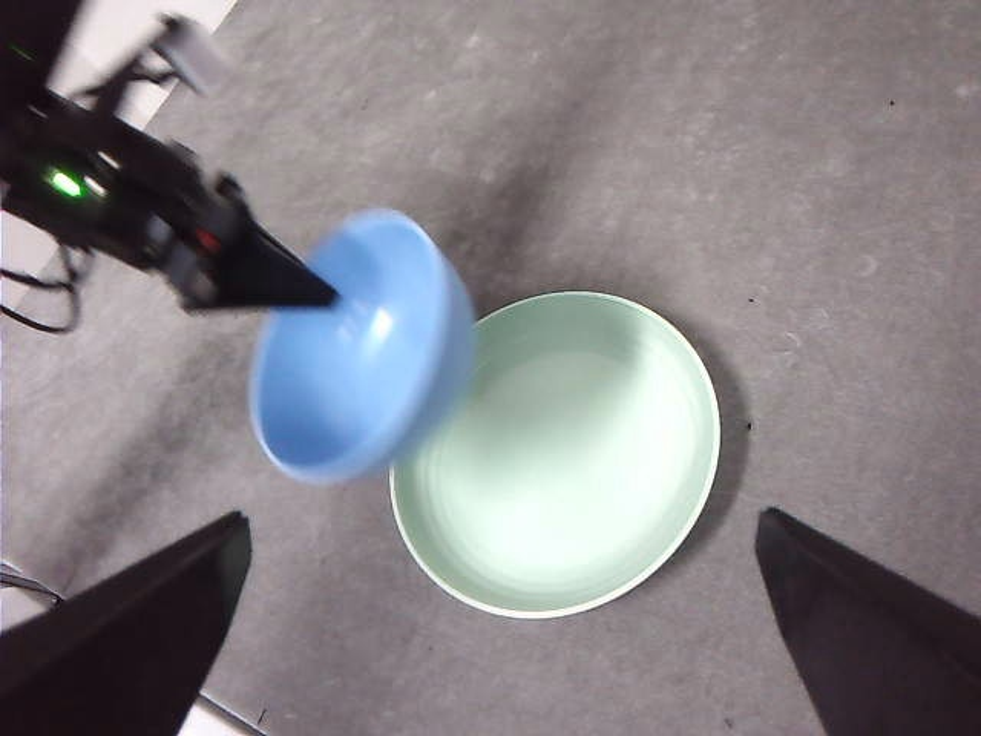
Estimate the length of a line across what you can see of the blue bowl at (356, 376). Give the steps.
Actual size ~ 14.4 cm
Edge pixels: (282, 469), (438, 250)
Apparent size = sqrt((438 - 282)**2 + (469 - 250)**2) = 269 px
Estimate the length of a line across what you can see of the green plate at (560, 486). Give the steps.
Actual size ~ 19.3 cm
Edge pixels: (478, 608), (651, 311)
Apparent size = sqrt((651 - 478)**2 + (608 - 311)**2) = 344 px
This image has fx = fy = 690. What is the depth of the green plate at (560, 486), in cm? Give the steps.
Distance from the camera = focal length * actual size / apparent size = 690 * 19.3 / 344 = 38.7 cm
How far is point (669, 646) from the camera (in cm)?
34.4
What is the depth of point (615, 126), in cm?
52.5
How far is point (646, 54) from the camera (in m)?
0.549
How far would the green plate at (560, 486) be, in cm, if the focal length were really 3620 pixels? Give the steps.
Distance from the camera = focal length * actual size / apparent size = 3620 * 19.3 / 344 = 203.1 cm
